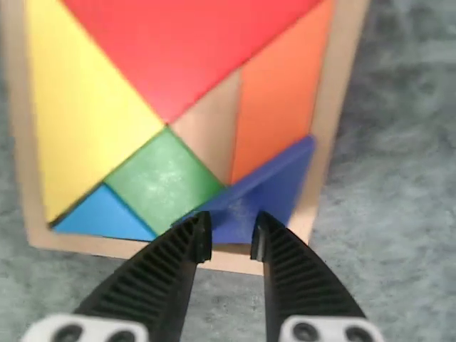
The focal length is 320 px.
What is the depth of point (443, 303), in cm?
15.0
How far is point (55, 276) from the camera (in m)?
0.17
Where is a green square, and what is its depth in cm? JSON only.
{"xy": [164, 182], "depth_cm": 13.1}
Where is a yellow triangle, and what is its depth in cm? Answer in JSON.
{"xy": [92, 120], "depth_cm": 12.6}
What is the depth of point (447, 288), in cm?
14.7
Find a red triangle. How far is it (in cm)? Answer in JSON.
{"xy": [173, 48], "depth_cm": 11.2}
